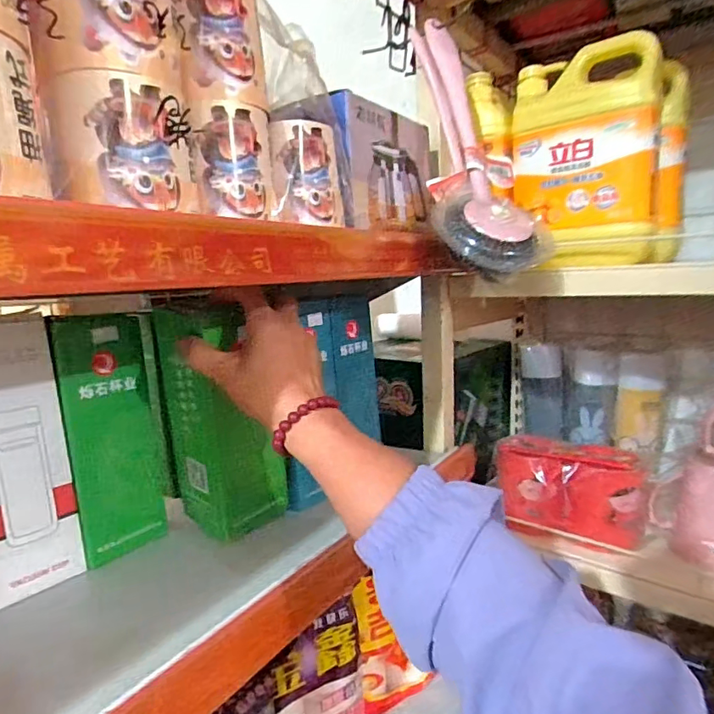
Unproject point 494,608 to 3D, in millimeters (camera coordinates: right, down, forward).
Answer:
(71, 130, 260)

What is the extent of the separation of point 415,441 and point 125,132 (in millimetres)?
566

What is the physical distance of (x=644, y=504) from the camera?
1.994 feet

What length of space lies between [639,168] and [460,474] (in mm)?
402

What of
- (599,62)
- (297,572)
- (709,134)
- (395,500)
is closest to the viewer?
(395,500)

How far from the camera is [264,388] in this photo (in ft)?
1.192

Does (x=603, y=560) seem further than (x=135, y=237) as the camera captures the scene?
Yes

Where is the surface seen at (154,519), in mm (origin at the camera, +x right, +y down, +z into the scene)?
(-186, 149, 463)

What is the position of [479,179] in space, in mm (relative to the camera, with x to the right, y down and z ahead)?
(119, -172, 488)

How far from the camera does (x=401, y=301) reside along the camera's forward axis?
3.604 ft

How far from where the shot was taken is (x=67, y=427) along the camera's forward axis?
408 millimetres

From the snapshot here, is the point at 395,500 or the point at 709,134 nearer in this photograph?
the point at 395,500

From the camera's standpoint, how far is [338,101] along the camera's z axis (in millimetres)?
433

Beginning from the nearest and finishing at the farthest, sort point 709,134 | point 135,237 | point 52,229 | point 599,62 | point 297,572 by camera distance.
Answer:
point 52,229, point 135,237, point 297,572, point 599,62, point 709,134

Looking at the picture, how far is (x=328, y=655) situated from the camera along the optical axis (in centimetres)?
53.4

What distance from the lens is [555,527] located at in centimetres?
62.8

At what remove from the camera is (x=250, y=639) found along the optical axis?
332 mm

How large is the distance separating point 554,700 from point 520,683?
0.017 meters

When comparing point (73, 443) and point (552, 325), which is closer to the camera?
point (73, 443)

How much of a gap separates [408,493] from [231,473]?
0.661 ft

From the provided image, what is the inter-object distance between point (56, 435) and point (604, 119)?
62.4 cm

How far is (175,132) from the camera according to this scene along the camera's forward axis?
0.286 meters

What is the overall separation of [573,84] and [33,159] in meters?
0.569
